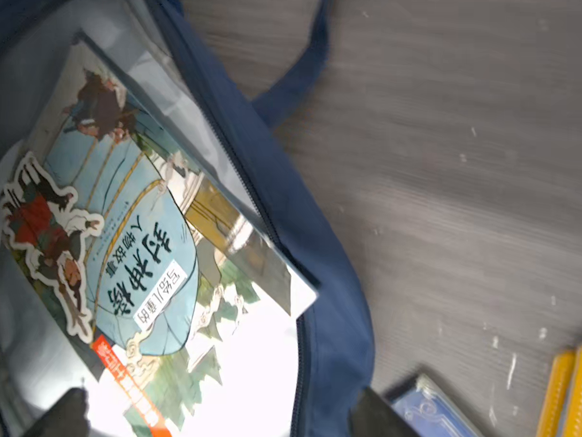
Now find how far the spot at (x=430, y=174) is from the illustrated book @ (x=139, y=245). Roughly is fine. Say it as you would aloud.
eighteen centimetres
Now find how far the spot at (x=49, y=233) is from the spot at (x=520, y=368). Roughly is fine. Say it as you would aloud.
thirty centimetres
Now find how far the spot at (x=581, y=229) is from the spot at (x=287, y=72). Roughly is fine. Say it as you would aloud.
eighteen centimetres
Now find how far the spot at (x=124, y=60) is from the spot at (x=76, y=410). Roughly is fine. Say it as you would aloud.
eighteen centimetres
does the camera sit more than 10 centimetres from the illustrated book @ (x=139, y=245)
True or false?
true
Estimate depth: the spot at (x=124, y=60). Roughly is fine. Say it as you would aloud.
eighteen centimetres
